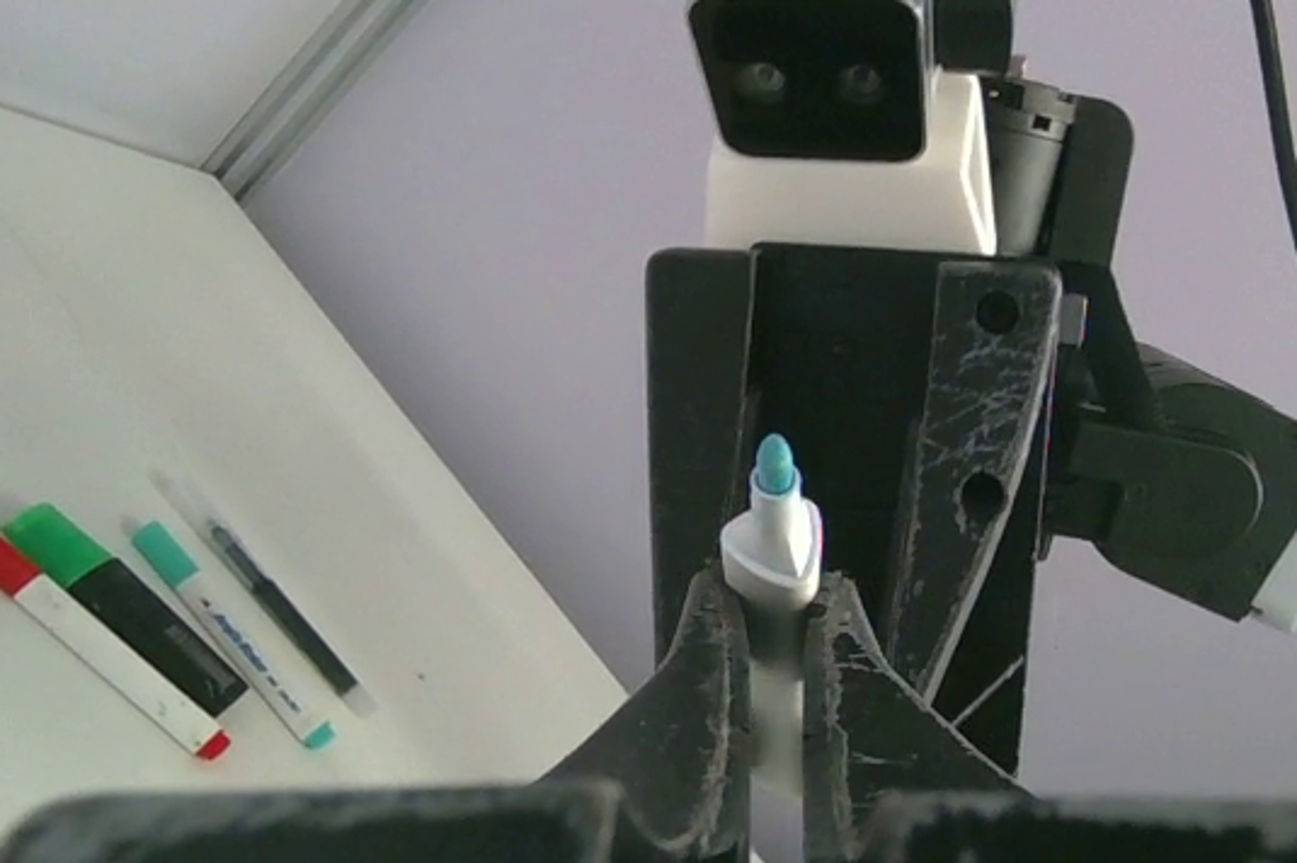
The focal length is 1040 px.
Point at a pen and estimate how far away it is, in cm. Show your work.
Pixel: (180, 493)
Edges: (171, 481), (372, 711)
Size in the image = √((372 − 171)² + (711 − 481)²) = 305 px
Real size ≈ 14.6 cm
Distance = focal length × real size / size in the image = 1040 × 14.6 / 305 = 49.8 cm
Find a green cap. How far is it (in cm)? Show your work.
Pixel: (44, 534)
Edges: (22, 513), (88, 574)
Size in the image = √((88 − 22)² + (574 − 513)²) = 90 px
Real size ≈ 3.3 cm
Distance = focal length × real size / size in the image = 1040 × 3.3 / 90 = 38.1 cm
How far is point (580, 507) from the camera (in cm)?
75.6
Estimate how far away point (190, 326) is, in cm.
59.3
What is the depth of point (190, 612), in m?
0.439
